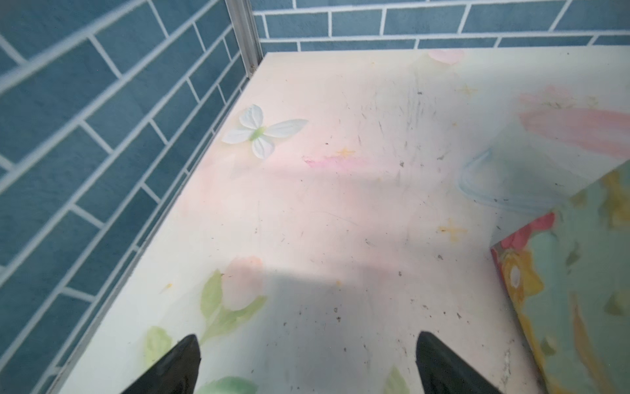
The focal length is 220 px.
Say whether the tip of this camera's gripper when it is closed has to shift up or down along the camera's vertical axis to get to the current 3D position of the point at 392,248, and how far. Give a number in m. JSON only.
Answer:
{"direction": "up", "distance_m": 0.023}

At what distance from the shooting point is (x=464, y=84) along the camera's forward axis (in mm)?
306

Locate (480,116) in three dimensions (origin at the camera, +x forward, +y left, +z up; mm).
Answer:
(270, -212, 113)

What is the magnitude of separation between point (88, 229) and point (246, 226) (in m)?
0.165

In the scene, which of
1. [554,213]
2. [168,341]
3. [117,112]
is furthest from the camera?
[117,112]

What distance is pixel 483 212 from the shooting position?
20.4 centimetres

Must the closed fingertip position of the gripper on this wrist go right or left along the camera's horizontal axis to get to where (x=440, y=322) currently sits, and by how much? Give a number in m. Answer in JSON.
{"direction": "right", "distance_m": 0.099}

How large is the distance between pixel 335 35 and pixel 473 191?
1.201ft

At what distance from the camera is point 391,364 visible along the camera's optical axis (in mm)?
153

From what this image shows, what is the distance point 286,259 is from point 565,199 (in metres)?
0.261

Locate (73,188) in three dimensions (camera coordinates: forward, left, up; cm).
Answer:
(21.1, 22.3, 2.5)

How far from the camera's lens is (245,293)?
194 mm

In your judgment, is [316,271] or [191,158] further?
[191,158]

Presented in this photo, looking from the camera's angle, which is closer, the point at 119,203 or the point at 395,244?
the point at 395,244

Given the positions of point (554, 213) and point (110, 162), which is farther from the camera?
point (110, 162)

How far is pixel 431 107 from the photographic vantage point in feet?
0.954

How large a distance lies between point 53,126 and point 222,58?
291 millimetres

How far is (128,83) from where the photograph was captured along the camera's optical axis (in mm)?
250

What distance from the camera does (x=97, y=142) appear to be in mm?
227

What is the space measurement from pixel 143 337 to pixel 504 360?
0.273m

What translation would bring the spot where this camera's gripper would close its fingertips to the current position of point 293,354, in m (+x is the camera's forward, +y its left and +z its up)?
(0.070, 0.009, -0.045)

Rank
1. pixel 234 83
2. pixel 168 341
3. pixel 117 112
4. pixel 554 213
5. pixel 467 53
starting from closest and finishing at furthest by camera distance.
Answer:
1. pixel 554 213
2. pixel 168 341
3. pixel 117 112
4. pixel 467 53
5. pixel 234 83

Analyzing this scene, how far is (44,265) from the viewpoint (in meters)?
0.199

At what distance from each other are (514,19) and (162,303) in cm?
58.1

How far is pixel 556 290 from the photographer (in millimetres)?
127

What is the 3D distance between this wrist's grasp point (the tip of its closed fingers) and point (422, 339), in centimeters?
4.8

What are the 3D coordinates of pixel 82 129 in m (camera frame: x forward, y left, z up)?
(0.213, 0.215, 0.078)
